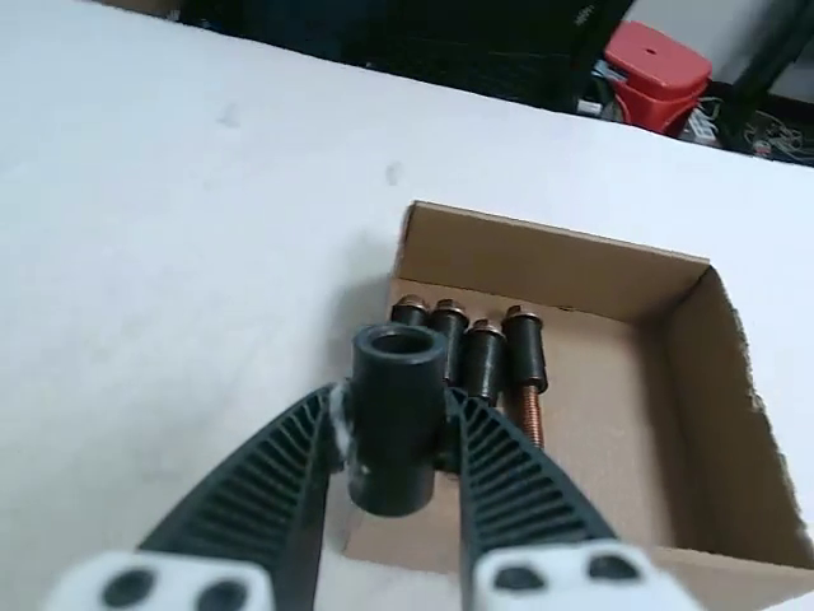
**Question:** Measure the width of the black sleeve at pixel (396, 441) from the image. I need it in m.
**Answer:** ~0.022 meters

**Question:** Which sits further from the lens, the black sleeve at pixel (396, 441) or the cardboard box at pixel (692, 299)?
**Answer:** The cardboard box

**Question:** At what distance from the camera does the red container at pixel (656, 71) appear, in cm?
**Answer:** ~132.0 centimeters

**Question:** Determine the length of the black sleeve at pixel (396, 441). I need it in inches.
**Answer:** ~1.7 inches

